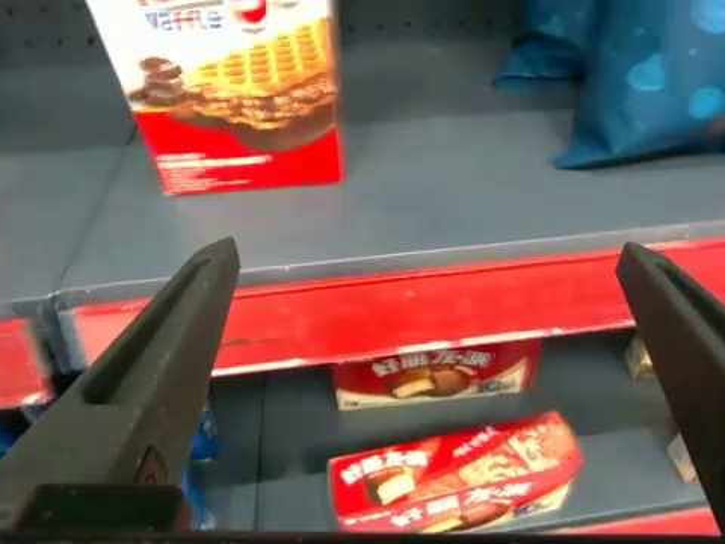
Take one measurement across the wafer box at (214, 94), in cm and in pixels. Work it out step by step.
Physical size ≈ 10.7 cm
Endpoints: (128, 98), (340, 90)
Apparent size = √((340 - 128)² + (98 - 90)²) = 212 px
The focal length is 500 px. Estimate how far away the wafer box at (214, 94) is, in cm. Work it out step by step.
Distance from the camera = focal length · physical size / apparent size = 500 · 10.7 / 212 = 25.2 cm
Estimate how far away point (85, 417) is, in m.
0.075
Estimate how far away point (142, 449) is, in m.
0.076
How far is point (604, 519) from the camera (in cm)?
54.3
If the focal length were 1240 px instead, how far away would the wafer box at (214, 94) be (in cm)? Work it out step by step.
Distance from the camera = focal length · physical size / apparent size = 1240 · 10.7 / 212 = 62.6 cm
